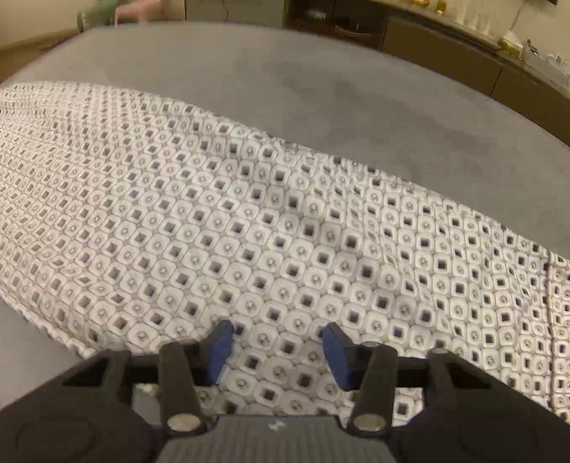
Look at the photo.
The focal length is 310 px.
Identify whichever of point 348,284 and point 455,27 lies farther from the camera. point 455,27
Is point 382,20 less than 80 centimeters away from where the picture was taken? no
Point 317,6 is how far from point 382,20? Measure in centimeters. 37.7 centimeters
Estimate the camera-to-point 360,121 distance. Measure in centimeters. 30.1 centimeters
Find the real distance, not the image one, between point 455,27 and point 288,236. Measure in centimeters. 160.2 centimeters
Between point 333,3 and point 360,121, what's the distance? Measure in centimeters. 159.2 centimeters
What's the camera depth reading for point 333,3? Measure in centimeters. 138.9 centimeters
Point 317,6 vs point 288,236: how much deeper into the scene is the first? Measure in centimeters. 126.2 centimeters
